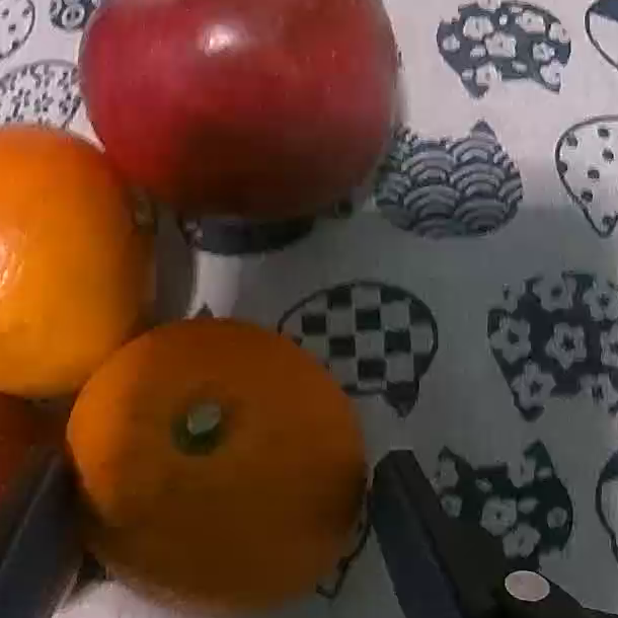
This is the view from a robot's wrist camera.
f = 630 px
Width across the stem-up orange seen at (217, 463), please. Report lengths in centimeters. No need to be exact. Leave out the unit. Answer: 5
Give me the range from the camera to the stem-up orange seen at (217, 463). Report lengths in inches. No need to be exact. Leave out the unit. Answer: 4
